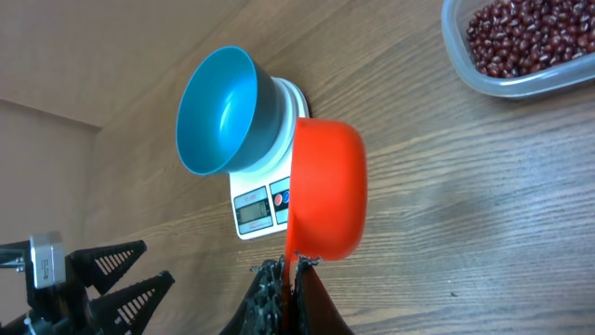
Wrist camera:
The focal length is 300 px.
Between the light blue bowl at [228, 126] and the white scale at [258, 184], which sits closer to the tool tip?
white scale

